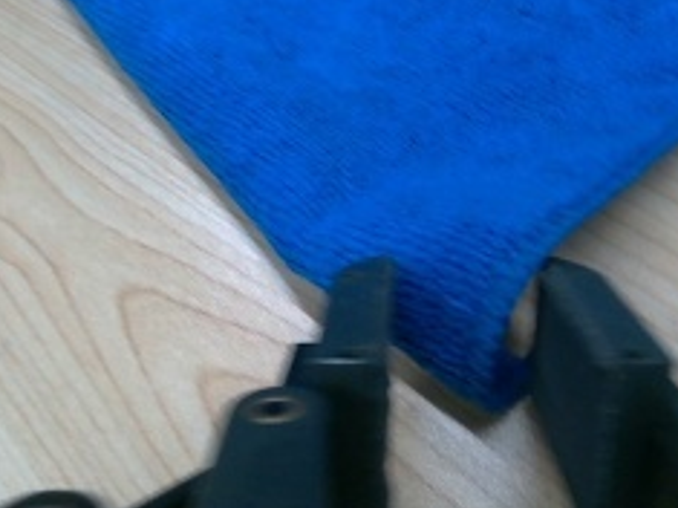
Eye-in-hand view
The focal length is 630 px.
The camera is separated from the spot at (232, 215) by 14.2 cm.
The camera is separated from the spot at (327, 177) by 13.1 cm.
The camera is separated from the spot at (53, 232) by 15.2 cm.
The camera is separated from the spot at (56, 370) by 13.3 cm.
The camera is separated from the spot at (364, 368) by 7.2 cm.
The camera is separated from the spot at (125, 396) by 12.7 cm.
